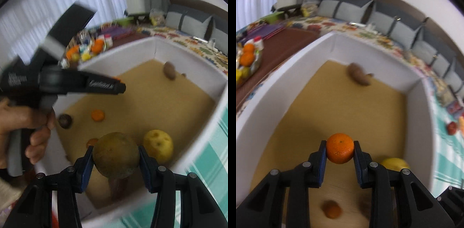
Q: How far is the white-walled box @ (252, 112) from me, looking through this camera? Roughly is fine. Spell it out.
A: Nine centimetres.
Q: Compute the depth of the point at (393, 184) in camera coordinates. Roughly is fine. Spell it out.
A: Six centimetres.
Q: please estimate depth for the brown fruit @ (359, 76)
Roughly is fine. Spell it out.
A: Twenty-seven centimetres.
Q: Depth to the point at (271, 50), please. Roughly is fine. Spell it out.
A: Thirty-eight centimetres.
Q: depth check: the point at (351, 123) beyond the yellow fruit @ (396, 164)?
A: Yes.
